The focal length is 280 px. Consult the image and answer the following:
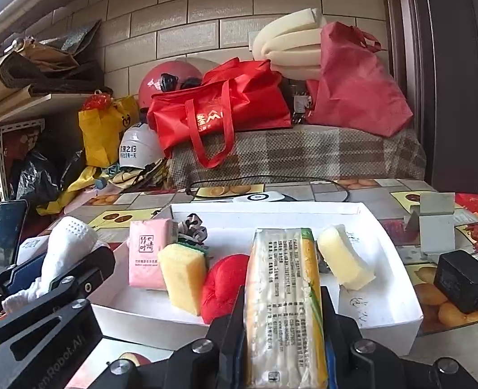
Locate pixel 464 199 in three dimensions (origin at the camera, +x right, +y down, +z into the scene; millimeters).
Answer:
(620, -4, 586)

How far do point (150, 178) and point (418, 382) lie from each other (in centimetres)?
88.7

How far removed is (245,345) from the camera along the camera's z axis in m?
0.082

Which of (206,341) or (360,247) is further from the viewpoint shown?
(360,247)

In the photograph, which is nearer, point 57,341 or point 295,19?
point 57,341

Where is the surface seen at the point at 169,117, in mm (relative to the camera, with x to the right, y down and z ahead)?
(-204, -222, 760)

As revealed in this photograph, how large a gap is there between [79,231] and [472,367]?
0.951 feet

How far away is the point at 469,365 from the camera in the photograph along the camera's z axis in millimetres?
127

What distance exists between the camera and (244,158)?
0.762m

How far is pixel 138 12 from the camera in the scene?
0.992 meters

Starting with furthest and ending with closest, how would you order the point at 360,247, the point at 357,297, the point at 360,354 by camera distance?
the point at 360,247 > the point at 357,297 > the point at 360,354

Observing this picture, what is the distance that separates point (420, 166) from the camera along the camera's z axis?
25.68 inches

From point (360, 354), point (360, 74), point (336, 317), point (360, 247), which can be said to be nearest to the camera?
point (360, 354)

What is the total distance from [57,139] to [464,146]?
1.512 meters

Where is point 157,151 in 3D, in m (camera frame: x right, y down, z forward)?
(-0.279, -0.147, 0.910)

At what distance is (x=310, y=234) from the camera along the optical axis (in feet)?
0.390

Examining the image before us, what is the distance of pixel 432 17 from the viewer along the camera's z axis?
0.525m

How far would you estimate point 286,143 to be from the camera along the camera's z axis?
0.730 meters

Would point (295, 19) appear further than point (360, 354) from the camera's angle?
Yes

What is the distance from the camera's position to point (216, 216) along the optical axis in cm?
42.2

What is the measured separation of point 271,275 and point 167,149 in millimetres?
736

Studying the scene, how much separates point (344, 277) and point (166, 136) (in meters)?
0.669

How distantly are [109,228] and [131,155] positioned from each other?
46.0 cm
